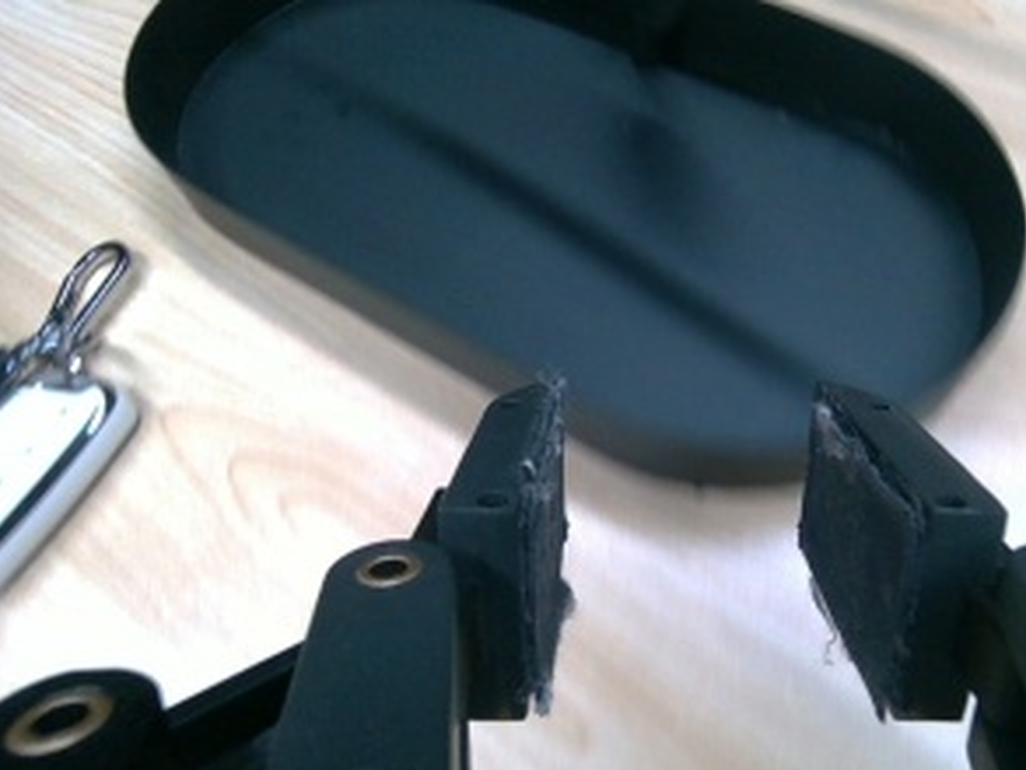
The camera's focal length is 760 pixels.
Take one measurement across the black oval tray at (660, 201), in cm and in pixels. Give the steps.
Real size ≈ 22.9 cm
Edges: (239, 241), (1024, 241)
Apparent size = 1024 − 239 = 785 px
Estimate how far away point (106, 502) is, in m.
0.209
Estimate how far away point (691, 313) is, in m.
0.226
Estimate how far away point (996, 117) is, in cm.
26.3
